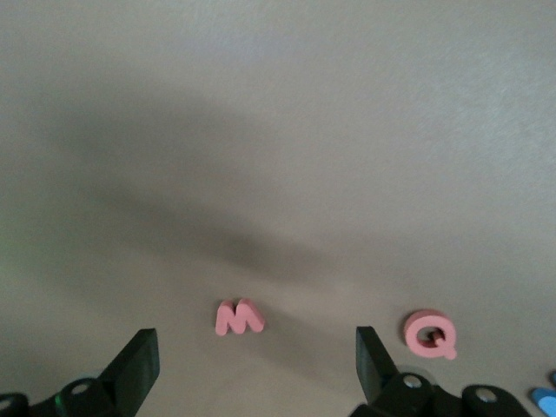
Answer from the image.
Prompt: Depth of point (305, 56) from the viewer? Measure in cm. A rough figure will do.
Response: 20 cm.

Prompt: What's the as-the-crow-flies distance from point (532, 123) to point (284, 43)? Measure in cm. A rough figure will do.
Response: 15 cm.

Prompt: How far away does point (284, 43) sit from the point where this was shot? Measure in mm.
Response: 199 mm.

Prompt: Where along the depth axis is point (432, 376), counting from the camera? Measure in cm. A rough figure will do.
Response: 24 cm.

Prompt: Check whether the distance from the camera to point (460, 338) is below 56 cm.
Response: Yes.

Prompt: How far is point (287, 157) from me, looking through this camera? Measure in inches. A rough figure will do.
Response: 8 in.

